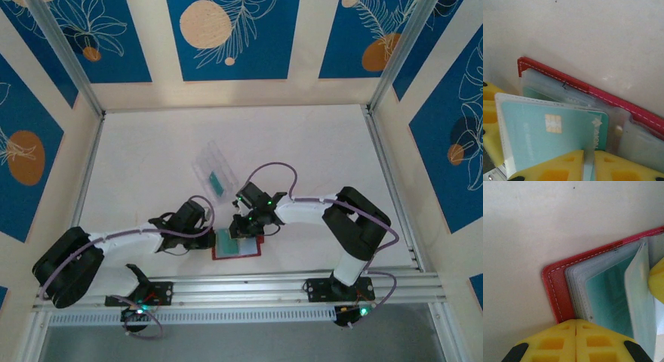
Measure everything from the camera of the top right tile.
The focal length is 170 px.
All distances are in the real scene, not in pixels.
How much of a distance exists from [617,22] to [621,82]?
2.6cm

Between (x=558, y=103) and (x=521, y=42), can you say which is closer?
(x=558, y=103)

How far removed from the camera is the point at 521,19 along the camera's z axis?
10.9 centimetres

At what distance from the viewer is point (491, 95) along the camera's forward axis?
132 mm

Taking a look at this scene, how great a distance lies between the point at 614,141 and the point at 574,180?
0.029 m

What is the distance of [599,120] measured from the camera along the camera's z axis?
0.260 ft

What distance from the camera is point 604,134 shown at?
0.081 meters

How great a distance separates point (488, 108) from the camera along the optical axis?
115 mm

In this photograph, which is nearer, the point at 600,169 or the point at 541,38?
the point at 600,169

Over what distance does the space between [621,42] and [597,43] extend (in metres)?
0.012

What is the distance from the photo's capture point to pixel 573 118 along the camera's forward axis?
83 mm

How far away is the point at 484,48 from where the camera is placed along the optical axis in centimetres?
15.4

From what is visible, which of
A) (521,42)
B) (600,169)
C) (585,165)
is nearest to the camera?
(600,169)

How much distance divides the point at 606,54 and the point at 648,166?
5.4cm

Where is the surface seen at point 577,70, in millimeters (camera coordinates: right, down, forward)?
(2, -11, 93)

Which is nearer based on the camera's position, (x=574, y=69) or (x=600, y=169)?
(x=600, y=169)

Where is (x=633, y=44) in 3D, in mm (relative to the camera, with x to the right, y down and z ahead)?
(24, -19, 69)

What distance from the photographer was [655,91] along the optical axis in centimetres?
6.9

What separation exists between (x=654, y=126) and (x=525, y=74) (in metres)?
0.078

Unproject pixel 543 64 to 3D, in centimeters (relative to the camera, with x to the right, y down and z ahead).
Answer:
(-1.8, -1.6, 10.9)

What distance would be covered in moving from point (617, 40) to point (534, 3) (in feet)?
0.176

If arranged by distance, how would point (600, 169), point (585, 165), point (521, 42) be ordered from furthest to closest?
point (521, 42) → point (585, 165) → point (600, 169)

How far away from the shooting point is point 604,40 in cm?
7.7
